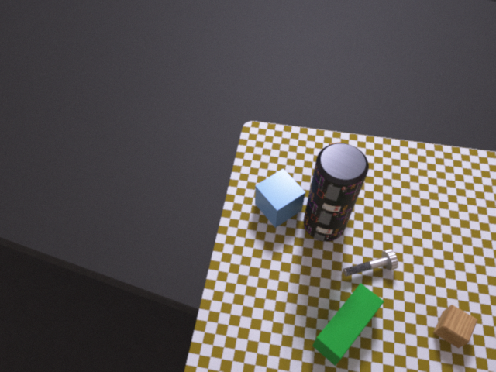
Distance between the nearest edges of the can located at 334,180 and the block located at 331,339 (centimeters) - 6.8 centimeters
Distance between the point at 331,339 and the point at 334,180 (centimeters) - 16.1 centimeters
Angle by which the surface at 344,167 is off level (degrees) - 0 degrees
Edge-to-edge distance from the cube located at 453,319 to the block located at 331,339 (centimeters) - 6.2 centimeters
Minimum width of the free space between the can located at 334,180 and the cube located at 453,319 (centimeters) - 13.9 centimeters
